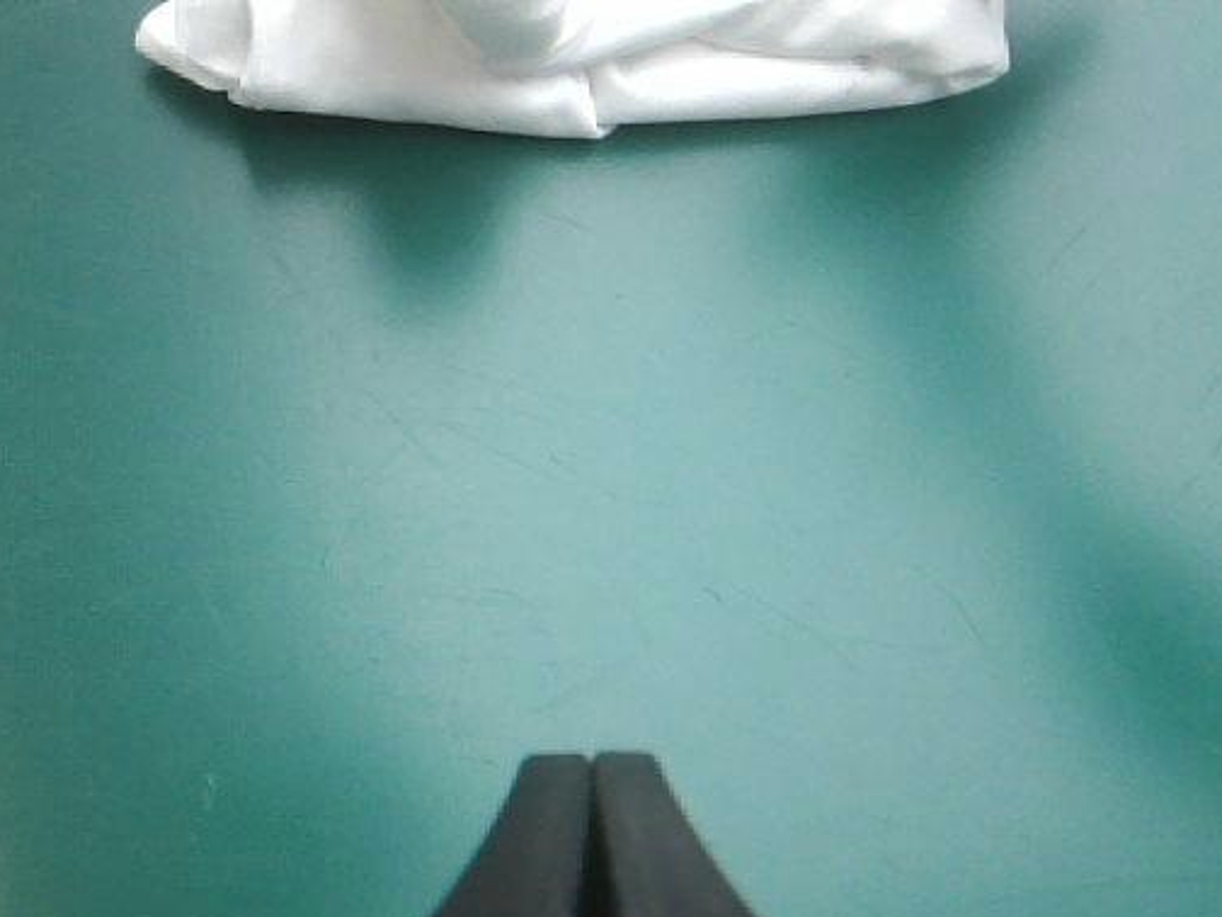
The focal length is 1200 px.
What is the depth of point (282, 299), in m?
0.345
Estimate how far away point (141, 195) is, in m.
0.343
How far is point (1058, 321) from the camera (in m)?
0.393
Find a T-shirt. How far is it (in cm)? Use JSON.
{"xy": [573, 61], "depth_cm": 36.4}
